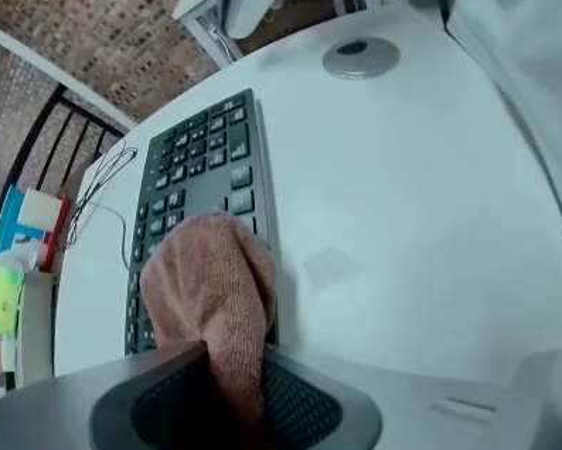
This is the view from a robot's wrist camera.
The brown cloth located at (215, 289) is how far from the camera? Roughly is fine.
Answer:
4in
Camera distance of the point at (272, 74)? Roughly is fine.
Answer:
8in
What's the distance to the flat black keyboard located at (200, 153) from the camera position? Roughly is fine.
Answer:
6in
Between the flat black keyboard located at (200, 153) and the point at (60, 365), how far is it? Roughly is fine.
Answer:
15in
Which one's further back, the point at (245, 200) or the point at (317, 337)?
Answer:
the point at (245, 200)
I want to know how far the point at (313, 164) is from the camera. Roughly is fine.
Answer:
6in
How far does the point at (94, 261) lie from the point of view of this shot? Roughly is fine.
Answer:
8in
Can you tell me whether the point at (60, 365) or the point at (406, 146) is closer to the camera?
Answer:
the point at (406, 146)
